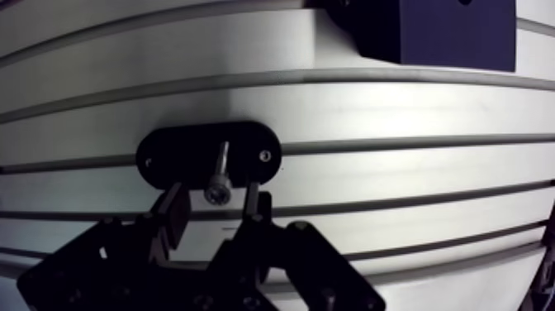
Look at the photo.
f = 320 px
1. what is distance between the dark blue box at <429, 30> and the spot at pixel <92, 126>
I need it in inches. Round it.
9 inches
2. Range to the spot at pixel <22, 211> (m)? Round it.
0.25 meters
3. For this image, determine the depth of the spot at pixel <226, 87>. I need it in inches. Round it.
8 inches
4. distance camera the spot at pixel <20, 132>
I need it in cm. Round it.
21 centimeters
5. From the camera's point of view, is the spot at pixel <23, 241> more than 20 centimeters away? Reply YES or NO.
YES
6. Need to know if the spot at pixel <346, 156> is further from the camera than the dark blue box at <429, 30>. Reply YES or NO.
YES
